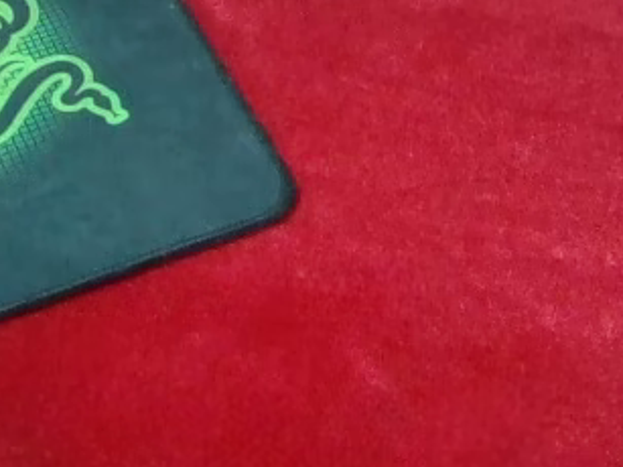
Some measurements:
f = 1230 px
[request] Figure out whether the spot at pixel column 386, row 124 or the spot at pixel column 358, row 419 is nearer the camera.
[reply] The spot at pixel column 358, row 419
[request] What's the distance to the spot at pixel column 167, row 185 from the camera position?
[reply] 47.7 cm
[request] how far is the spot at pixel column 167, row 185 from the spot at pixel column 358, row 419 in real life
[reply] 12.4 cm
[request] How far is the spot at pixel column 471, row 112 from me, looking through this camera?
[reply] 50.5 cm
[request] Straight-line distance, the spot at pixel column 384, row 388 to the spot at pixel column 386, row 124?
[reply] 12.4 cm
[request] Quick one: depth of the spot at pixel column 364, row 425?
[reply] 41.5 cm
